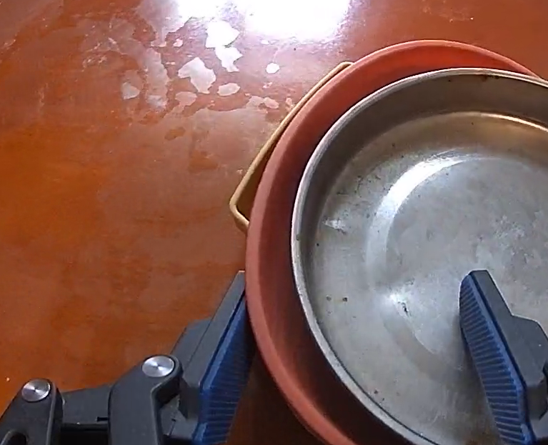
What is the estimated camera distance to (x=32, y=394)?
0.252 feet

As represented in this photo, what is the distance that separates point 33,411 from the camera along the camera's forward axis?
7.2 centimetres

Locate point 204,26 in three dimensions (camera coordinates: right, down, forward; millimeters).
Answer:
(-36, -91, 193)

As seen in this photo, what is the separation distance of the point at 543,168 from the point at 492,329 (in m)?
0.079

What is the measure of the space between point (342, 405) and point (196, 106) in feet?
0.413

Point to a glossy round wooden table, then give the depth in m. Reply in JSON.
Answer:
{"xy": [99, 125], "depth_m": 0.165}

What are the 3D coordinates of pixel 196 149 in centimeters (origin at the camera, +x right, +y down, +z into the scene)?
(-3.0, -2.7, 16.4)

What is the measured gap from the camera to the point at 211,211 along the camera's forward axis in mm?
154

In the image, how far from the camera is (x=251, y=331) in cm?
11.3

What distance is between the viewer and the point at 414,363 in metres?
0.111

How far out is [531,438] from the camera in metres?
0.063

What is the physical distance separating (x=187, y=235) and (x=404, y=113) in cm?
8.4

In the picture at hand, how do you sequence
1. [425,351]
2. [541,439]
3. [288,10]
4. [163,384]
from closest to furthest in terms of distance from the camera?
[541,439], [163,384], [425,351], [288,10]

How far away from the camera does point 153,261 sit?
14.5 cm

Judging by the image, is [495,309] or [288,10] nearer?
[495,309]

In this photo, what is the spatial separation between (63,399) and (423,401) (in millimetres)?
88

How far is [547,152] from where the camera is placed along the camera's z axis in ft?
0.445

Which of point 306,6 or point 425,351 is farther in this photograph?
point 306,6
